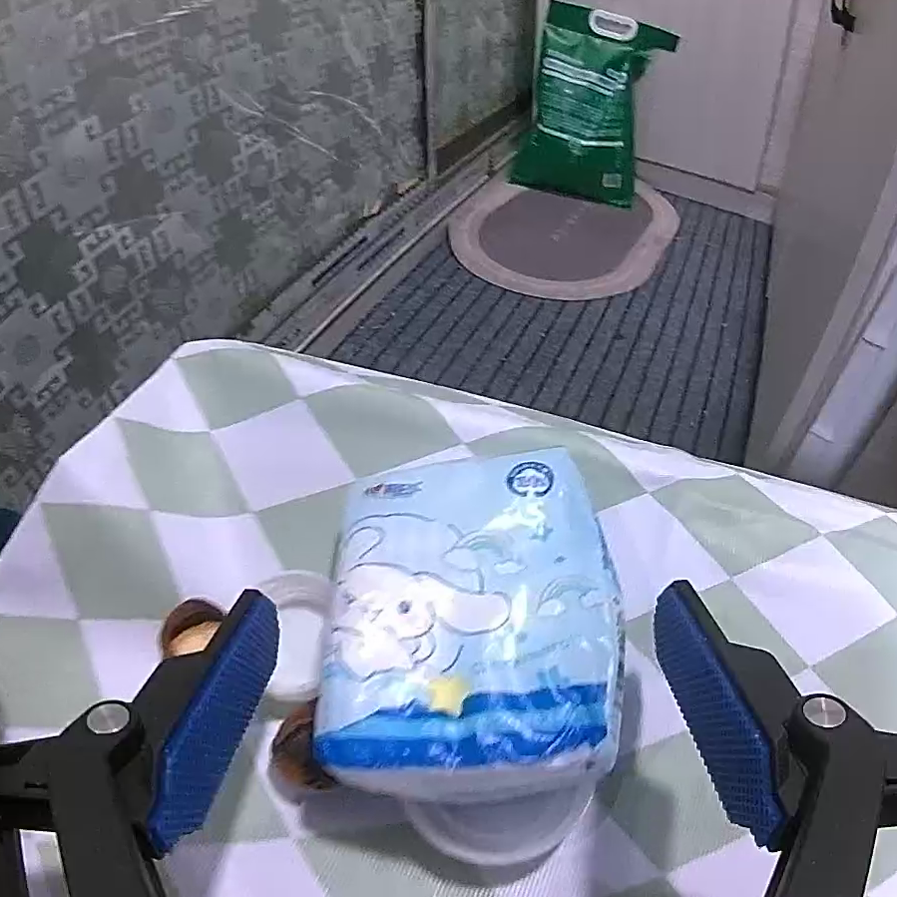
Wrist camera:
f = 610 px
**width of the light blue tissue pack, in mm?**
57 mm

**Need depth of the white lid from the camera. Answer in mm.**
101 mm

